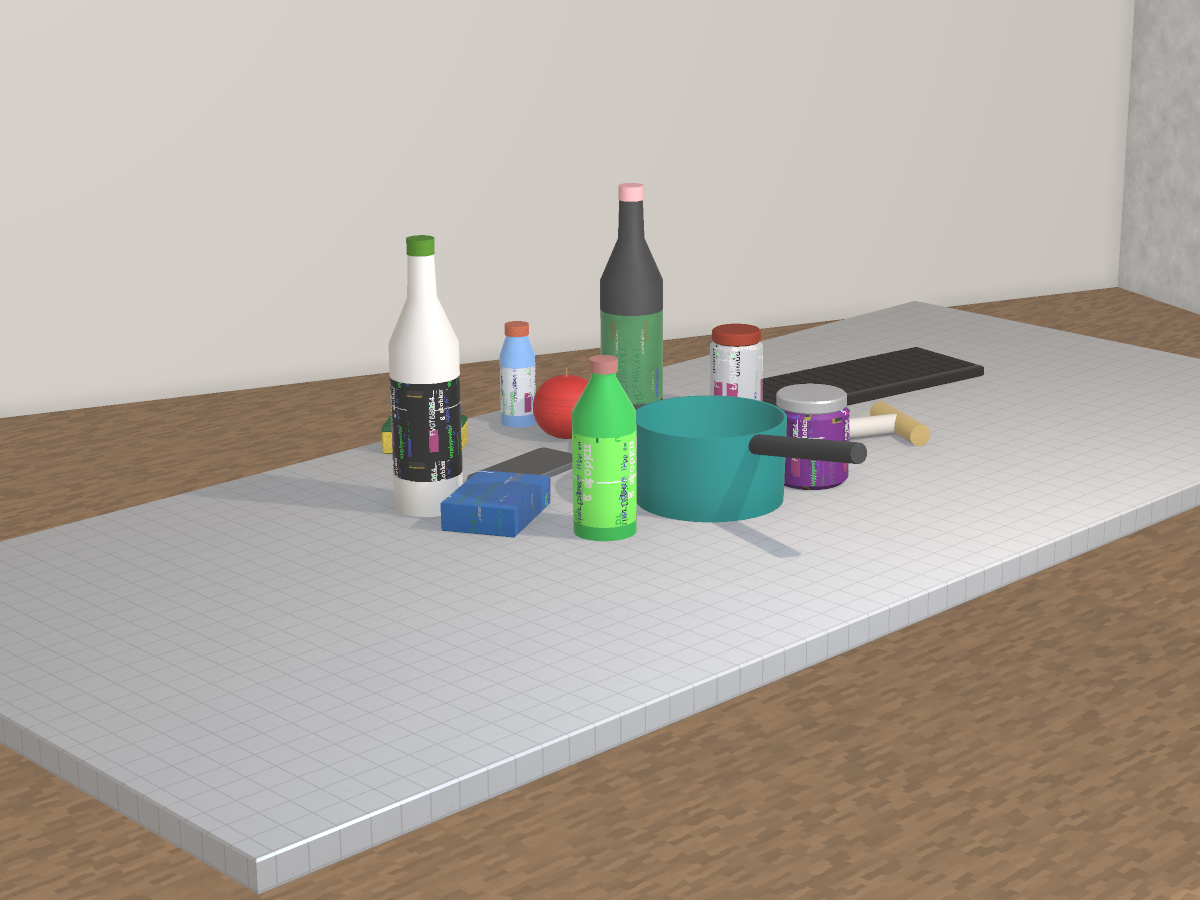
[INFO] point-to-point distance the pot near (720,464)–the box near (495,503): 0.24 meters
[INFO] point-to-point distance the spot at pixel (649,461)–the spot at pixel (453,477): 0.21 meters
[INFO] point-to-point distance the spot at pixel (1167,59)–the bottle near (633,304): 4.09 meters
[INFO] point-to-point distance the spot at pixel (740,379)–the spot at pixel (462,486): 0.44 meters
